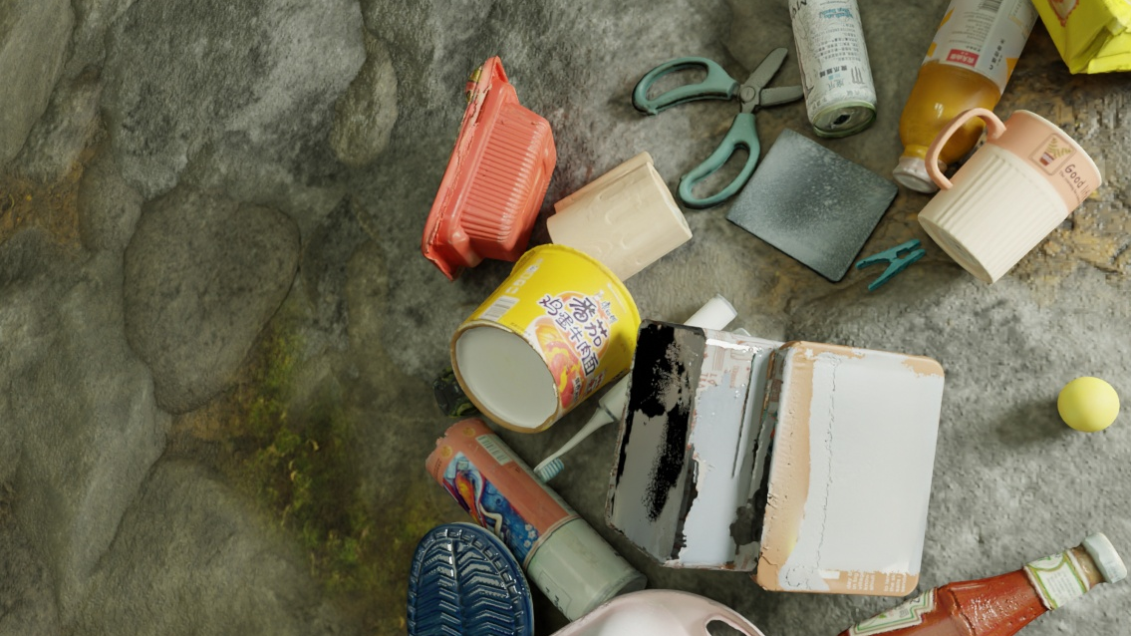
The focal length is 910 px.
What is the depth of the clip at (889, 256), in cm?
75.2
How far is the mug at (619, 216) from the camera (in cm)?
82.7
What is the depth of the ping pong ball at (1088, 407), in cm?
66.3
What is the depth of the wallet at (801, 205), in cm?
78.8
